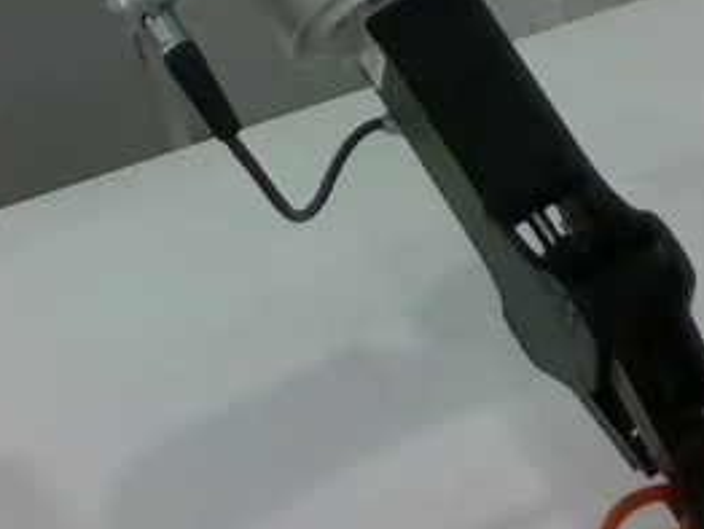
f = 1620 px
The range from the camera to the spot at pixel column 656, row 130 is 0.647 meters.
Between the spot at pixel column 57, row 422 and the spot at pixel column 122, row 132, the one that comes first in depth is the spot at pixel column 57, row 422.
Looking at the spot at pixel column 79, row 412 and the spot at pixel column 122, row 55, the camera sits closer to the spot at pixel column 79, row 412.
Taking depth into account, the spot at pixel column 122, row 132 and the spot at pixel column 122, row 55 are 0.098 meters apart.
